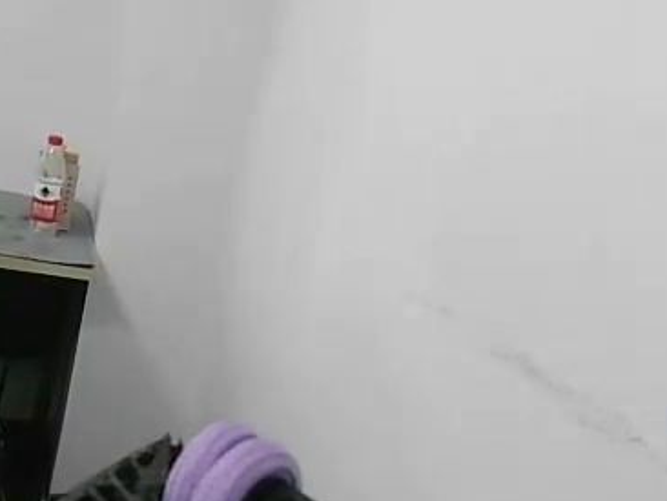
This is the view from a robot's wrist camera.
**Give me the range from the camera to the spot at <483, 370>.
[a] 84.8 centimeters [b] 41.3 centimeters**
a

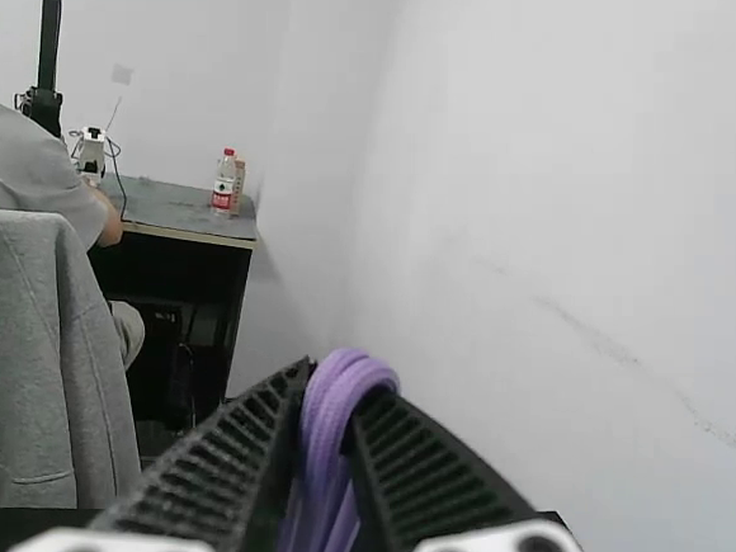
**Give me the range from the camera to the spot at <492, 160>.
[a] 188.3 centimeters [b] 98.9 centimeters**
b

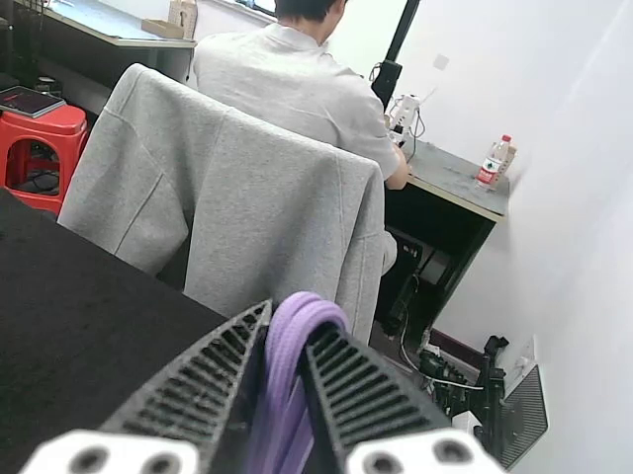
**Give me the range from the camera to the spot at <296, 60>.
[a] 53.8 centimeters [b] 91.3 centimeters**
b

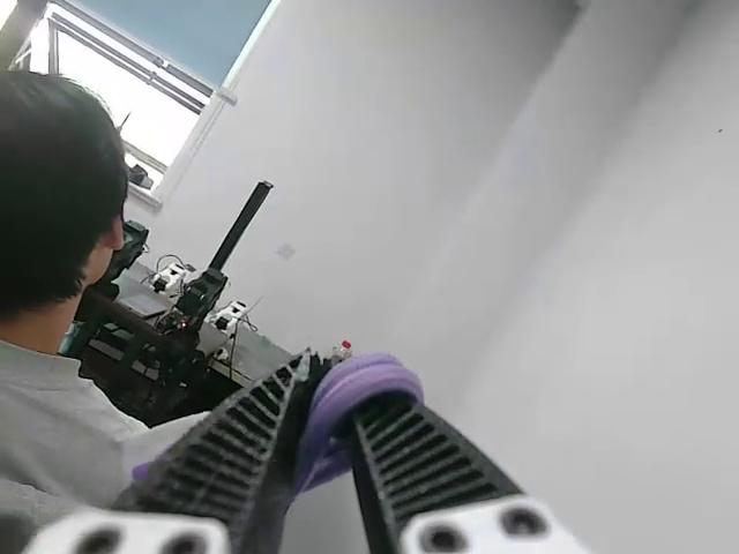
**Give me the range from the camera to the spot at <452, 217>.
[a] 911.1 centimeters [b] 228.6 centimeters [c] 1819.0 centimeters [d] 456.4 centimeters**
b

